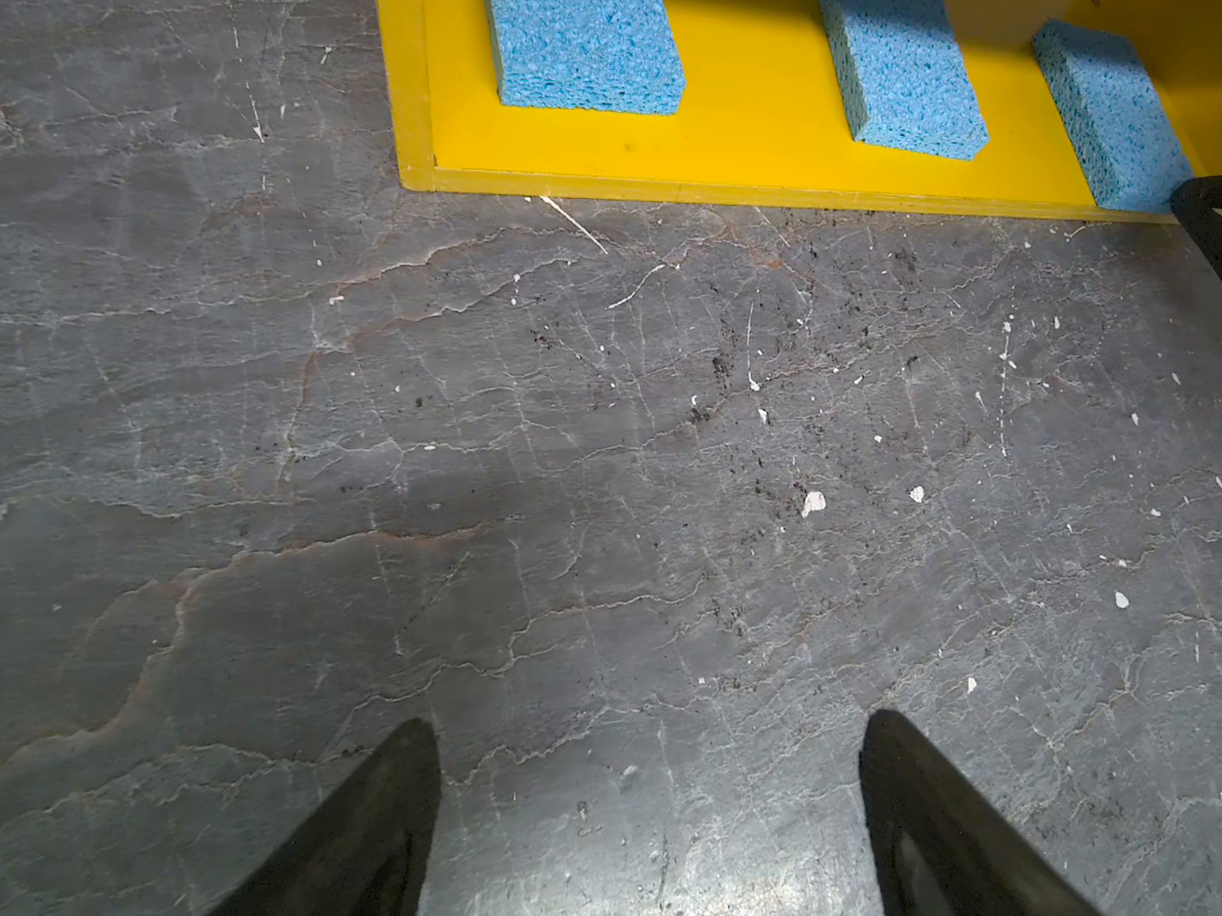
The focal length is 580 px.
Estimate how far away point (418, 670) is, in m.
0.17
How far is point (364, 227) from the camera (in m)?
0.21
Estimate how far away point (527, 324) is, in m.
0.22
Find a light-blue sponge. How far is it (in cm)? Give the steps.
Position in the image: (1122, 136)
Opposite edges: (1070, 25), (1156, 212)
Size in pixels = sqrt((1156 - 1070)^2 + (212 - 25)^2) = 206 px
Physical size ≈ 12.2 cm
Depth = focal length * physical size / size in pixels = 580 * 12.2 / 206 = 34.3 cm
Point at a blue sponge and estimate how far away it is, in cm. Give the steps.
Position in the image: (577, 10)
Opposite edges: (492, 25), (669, 25)
Size in pixels = 669 - 492 = 177 px
Physical size ≈ 7.5 cm
Depth = focal length * physical size / size in pixels = 580 * 7.5 / 177 = 24.6 cm
